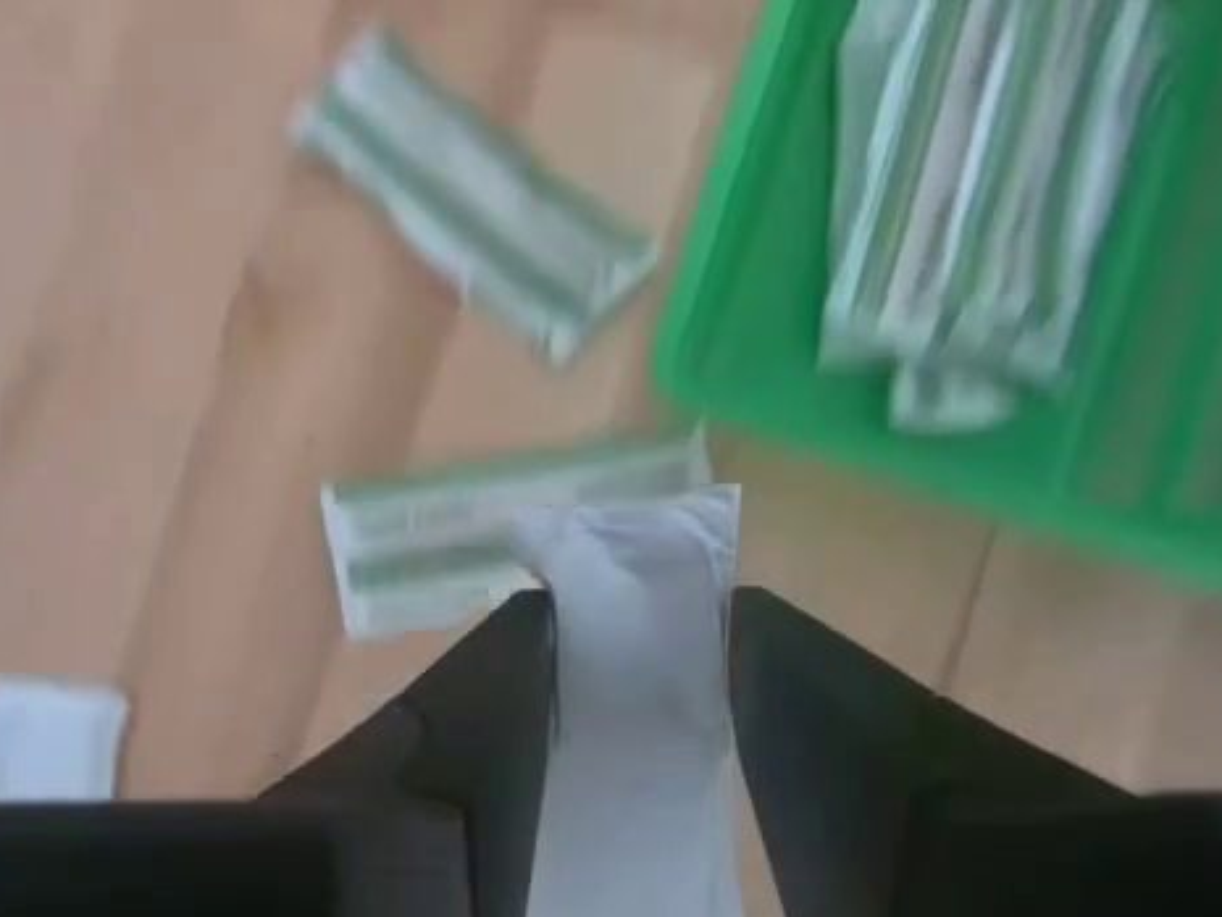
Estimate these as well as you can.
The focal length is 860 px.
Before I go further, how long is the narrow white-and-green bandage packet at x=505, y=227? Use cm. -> 8.4
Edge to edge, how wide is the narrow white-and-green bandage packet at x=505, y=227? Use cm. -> 3.4
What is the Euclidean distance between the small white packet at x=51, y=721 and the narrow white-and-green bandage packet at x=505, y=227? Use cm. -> 15.6
